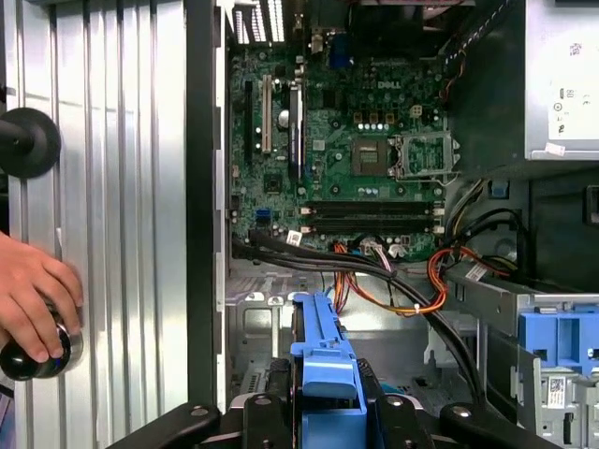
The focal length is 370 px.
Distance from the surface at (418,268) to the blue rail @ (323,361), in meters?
My estimate is 0.331 m.
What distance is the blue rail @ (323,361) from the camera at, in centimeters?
Its depth is about 12.9 cm.
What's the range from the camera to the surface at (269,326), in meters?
0.443 m from the camera.
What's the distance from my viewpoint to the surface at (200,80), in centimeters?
It's 26.8 cm away.
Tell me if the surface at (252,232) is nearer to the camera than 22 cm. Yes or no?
No
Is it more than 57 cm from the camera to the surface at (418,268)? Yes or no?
No
